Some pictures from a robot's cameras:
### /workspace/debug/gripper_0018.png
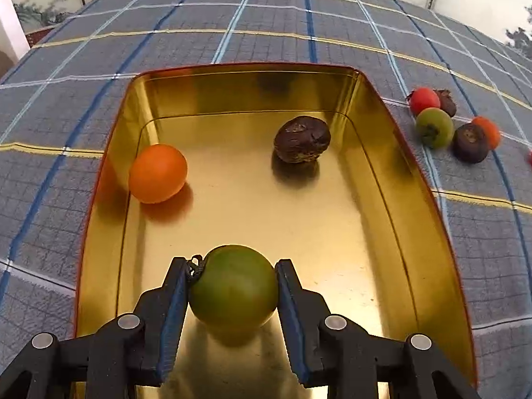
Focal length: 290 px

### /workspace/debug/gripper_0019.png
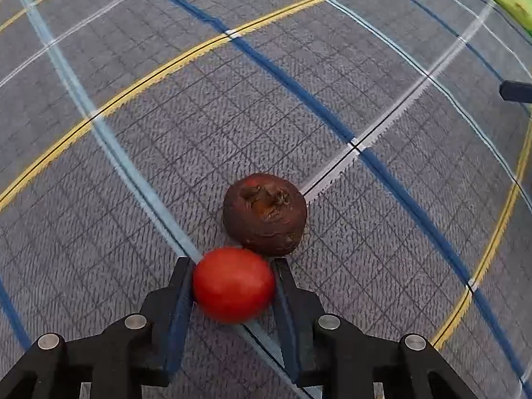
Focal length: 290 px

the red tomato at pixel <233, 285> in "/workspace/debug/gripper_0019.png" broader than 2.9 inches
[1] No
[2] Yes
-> [1]
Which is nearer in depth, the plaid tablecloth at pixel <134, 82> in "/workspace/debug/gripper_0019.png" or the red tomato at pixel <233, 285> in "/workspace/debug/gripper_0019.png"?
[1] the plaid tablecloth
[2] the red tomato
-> [2]
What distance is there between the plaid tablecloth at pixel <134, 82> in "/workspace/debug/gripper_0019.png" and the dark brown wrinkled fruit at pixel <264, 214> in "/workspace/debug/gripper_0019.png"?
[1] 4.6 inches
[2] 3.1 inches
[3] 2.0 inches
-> [1]
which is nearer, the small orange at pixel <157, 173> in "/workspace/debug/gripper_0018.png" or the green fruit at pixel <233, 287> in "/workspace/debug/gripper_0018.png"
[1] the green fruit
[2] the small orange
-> [1]
